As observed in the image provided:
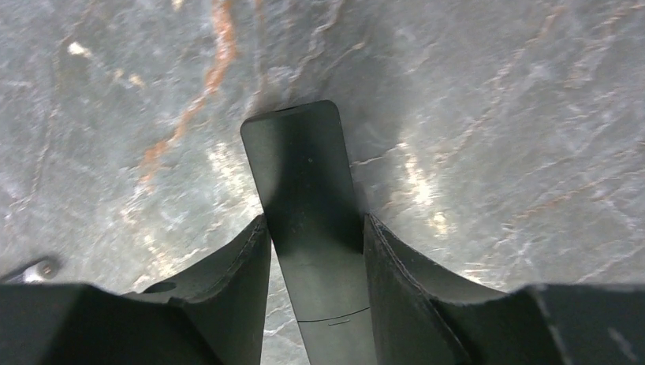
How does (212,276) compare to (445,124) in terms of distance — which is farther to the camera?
(445,124)

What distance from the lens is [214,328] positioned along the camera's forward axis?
6.8 cm

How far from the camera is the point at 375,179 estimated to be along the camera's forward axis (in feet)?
0.48

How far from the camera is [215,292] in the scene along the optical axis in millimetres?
71

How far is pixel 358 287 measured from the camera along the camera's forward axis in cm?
14.9

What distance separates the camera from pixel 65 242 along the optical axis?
165 mm

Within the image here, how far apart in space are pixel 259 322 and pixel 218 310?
0.05 m

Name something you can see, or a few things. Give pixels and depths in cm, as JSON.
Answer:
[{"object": "remote control", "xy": [303, 174], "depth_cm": 13.3}]

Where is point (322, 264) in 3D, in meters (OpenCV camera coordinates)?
(0.000, 0.035, 0.145)

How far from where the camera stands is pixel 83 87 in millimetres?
139

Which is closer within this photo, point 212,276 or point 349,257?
point 212,276

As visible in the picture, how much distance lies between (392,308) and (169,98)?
0.12m

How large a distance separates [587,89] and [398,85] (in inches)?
2.81

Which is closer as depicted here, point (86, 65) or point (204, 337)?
point (204, 337)

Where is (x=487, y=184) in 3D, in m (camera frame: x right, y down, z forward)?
(0.070, 0.001, 0.144)

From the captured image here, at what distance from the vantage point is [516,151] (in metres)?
0.14

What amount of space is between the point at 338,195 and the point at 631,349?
0.11m

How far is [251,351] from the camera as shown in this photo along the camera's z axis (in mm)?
101
